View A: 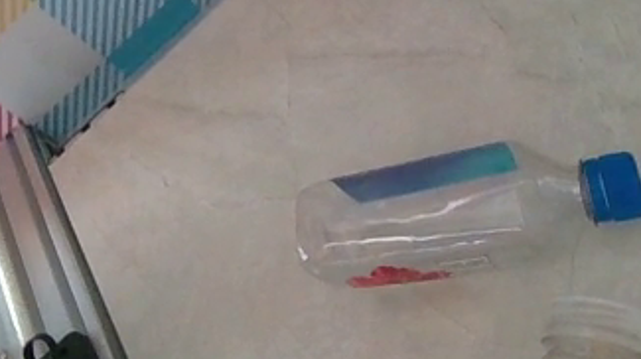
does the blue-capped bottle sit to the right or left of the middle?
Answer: right
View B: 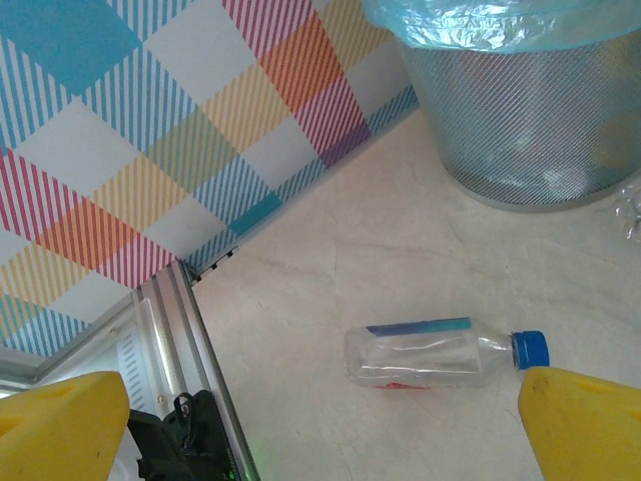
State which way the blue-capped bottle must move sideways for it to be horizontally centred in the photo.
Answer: left
